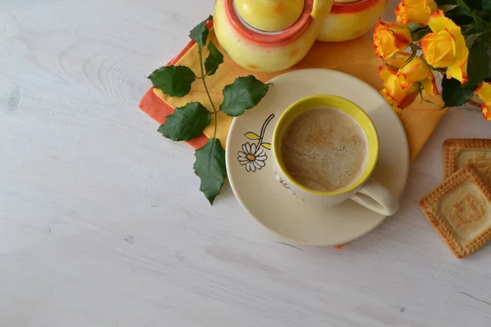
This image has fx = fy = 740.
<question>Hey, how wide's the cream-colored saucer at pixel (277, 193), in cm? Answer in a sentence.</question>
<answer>The span of the cream-colored saucer at pixel (277, 193) from edge to edge is 14.8 centimetres.</answer>
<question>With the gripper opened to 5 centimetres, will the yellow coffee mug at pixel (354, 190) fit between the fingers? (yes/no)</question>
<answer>no</answer>
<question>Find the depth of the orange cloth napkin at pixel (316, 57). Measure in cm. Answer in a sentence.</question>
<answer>From the lens, the orange cloth napkin at pixel (316, 57) is about 64.8 centimetres away.</answer>
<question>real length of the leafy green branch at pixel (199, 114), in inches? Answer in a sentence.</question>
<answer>The true length of the leafy green branch at pixel (199, 114), not its pixel size, is 6.1 inches.</answer>
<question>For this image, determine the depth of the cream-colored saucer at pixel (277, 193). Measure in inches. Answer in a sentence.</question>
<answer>The cream-colored saucer at pixel (277, 193) sits 24.0 inches from the camera.</answer>
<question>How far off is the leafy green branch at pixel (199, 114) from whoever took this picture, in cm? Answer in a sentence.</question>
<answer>The camera is separated from the leafy green branch at pixel (199, 114) by 62.9 centimetres.</answer>
